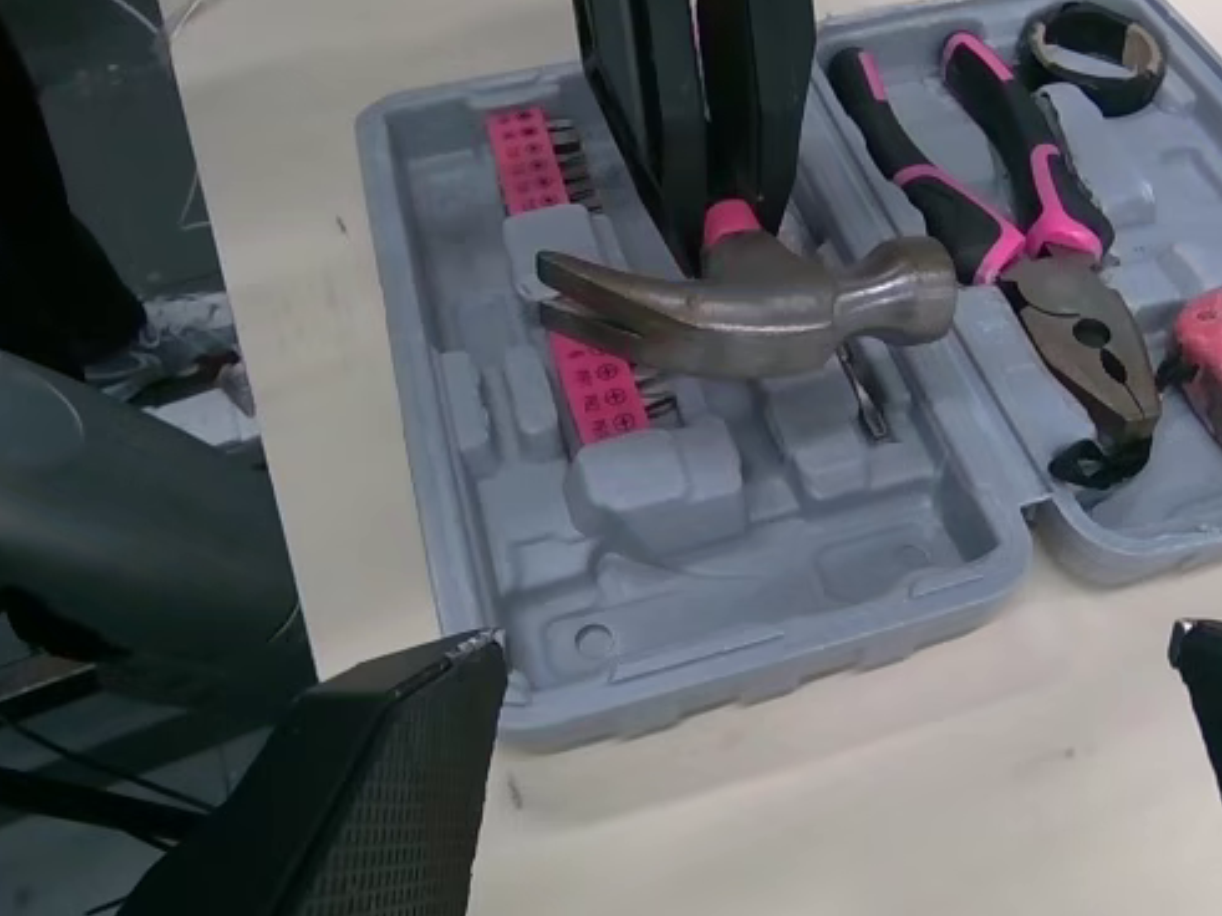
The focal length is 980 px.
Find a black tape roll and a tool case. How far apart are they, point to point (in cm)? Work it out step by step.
Black tape roll: at (1088, 28), depth ≈ 30.4 cm
Tool case: at (735, 551), depth ≈ 21.0 cm
Offset across the image ≈ 20.1 cm
Depth offset = 30.4 − 21.0 = 9.4 cm
Straight-line distance = √(offset across the image² + depth offset²) = √(20.1² + 9.4²) = 22.2 cm
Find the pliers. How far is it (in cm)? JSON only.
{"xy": [1078, 324], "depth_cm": 23.8}
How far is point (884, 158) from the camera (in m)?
0.268
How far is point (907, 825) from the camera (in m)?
0.186
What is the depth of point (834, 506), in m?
0.214
